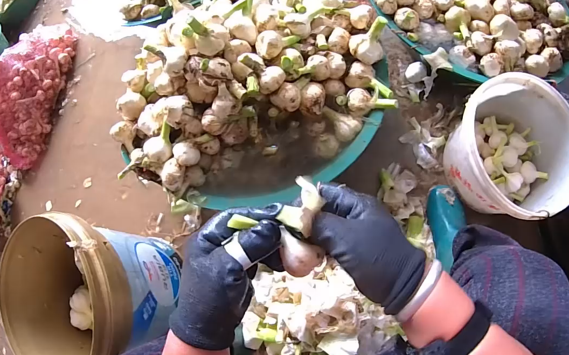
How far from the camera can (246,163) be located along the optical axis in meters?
0.649

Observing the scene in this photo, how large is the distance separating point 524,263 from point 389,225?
6.31 inches

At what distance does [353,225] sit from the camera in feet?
0.827

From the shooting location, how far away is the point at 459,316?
0.681 feet

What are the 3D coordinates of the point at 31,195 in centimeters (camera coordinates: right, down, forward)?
(-95.3, 2.6, 99.0)

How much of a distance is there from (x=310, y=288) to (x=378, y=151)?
39.3cm

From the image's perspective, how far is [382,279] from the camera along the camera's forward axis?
232 millimetres

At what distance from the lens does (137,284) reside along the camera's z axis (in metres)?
0.519

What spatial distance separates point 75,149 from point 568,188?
137.8 centimetres

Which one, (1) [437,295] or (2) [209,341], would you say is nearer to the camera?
(1) [437,295]

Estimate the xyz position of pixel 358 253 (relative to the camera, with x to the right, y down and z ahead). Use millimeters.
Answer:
(54, 55, 235)

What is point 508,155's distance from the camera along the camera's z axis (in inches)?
23.85

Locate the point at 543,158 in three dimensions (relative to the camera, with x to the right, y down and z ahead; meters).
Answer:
(0.569, -0.070, 0.568)

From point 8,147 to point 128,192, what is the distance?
702mm

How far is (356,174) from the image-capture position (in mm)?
783

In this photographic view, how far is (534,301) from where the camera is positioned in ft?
0.711

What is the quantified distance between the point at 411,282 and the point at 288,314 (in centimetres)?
30.8

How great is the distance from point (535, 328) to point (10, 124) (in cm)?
152.0

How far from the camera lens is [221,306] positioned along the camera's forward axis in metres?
0.250
